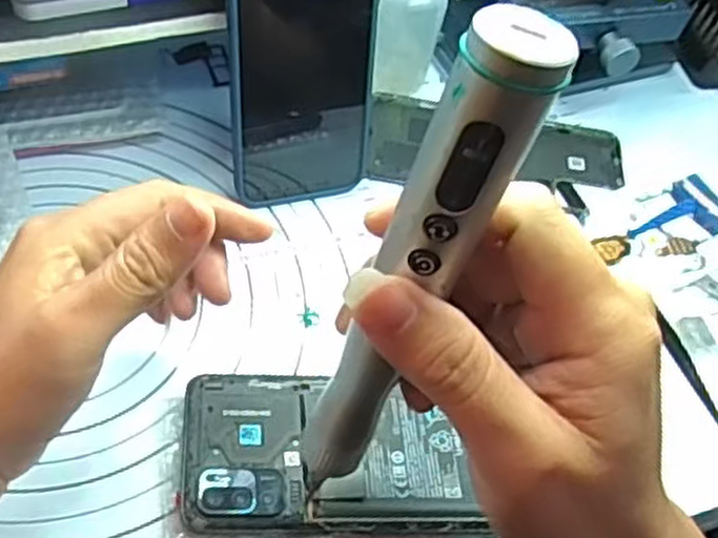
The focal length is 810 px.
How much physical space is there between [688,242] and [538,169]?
9.2 cm

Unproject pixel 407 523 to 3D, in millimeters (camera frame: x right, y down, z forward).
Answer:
(19, 106, 337)

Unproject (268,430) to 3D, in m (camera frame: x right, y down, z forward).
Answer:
(-0.041, 0.071, 0.350)

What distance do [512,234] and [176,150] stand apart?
288 mm

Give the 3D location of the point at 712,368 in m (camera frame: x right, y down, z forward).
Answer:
(0.175, 0.051, 0.423)

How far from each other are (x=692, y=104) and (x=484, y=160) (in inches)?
16.59

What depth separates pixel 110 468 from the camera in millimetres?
344

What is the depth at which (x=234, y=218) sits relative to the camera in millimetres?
313

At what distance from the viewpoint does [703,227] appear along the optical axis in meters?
0.484

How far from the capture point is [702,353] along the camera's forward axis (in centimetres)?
42.8

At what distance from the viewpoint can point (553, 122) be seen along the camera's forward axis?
1.709 feet

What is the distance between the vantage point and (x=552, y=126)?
1.703 feet

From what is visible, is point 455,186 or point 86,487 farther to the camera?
point 86,487

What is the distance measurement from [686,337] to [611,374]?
0.238 m

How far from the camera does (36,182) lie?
0.419m

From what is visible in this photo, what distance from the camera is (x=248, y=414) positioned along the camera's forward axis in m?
0.353

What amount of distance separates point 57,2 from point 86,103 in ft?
0.286

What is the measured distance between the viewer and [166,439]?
35.3 centimetres

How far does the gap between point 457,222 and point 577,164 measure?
1.049 feet
